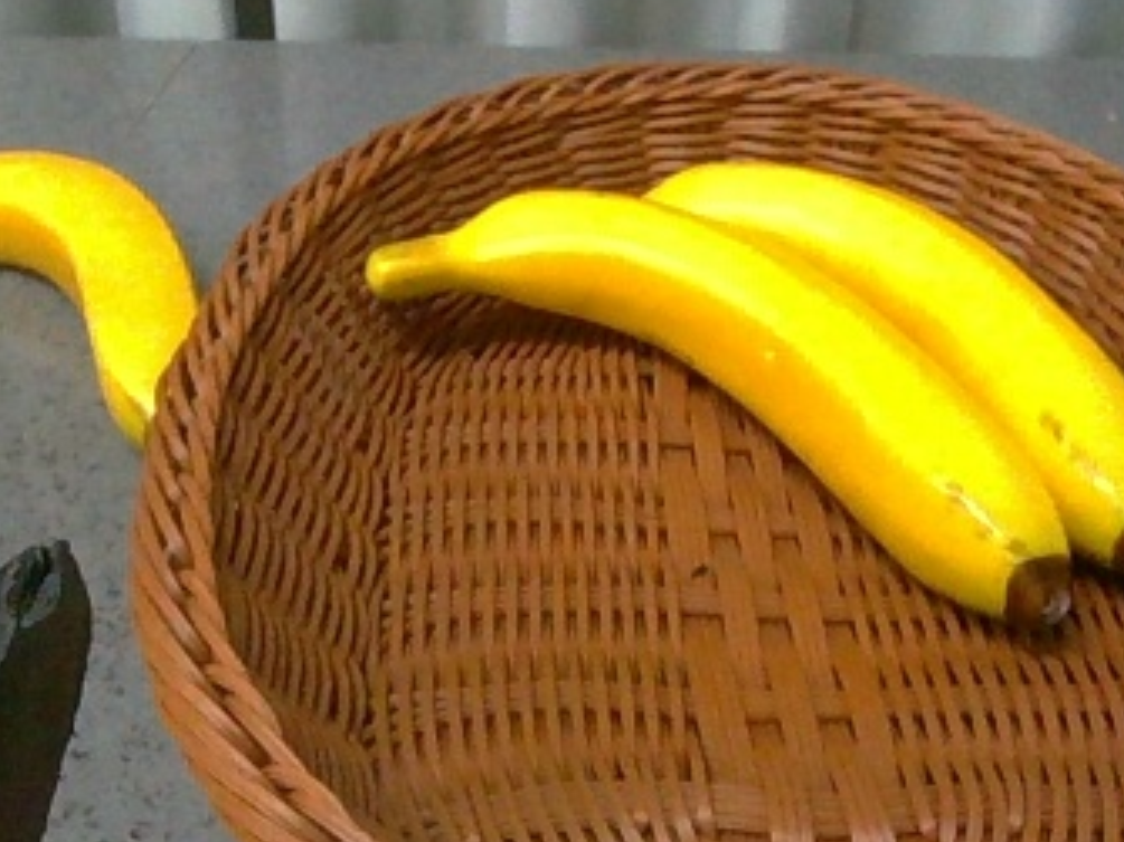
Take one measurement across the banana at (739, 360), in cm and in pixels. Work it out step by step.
Physical size ≈ 16.8 cm
Endpoints: (472, 219), (1062, 531)
Apparent size = √((1062 - 472)² + (531 - 219)²) = 667 px
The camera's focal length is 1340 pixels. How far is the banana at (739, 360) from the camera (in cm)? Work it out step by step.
Depth = focal length × physical size / apparent size = 1340 × 16.8 / 667 = 33.8 cm
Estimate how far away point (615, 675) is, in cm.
28.6
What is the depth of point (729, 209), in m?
0.394
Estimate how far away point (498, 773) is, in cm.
26.0
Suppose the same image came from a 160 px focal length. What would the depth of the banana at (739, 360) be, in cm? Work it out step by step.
Depth = focal length × physical size / apparent size = 160 × 16.8 / 667 = 4.0 cm
